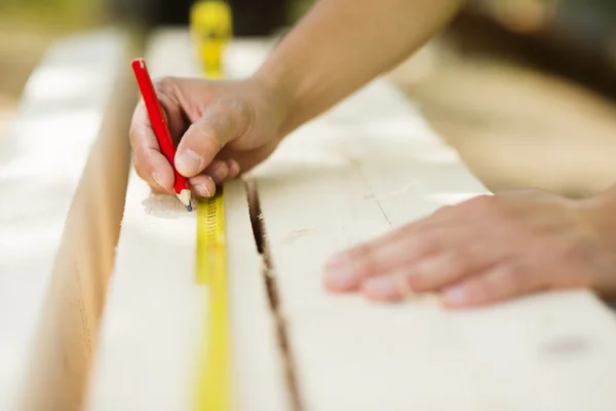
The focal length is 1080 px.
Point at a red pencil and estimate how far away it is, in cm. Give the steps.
Pixel: (160, 128)
Edge pixels: (136, 59), (190, 211)
Span in the image = √((190 - 136)² + (211 - 59)²) = 161 px
True span ≈ 11.5 cm
Distance = focal length × true span / span in the image = 1080 × 11.5 / 161 = 77.1 cm
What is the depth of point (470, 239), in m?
0.654
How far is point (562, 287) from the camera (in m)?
0.644
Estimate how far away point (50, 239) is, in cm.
70.6
